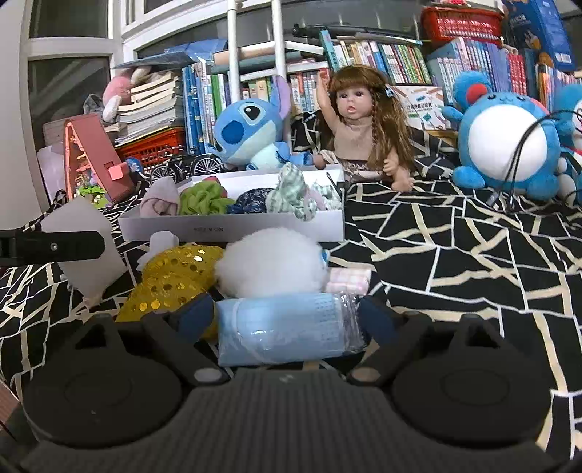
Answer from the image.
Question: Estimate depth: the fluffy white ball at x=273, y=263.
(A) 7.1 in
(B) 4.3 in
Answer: (A) 7.1 in

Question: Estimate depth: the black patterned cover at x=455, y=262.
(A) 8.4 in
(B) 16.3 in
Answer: (A) 8.4 in

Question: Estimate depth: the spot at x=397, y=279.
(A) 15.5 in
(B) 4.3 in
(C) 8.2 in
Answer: (C) 8.2 in

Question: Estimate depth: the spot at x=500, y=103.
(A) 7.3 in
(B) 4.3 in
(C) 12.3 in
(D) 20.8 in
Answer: (C) 12.3 in

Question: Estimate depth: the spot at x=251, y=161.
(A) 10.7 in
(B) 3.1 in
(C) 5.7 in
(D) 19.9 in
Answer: (D) 19.9 in

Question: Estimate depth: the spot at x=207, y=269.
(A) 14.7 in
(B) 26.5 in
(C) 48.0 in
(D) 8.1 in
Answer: (D) 8.1 in

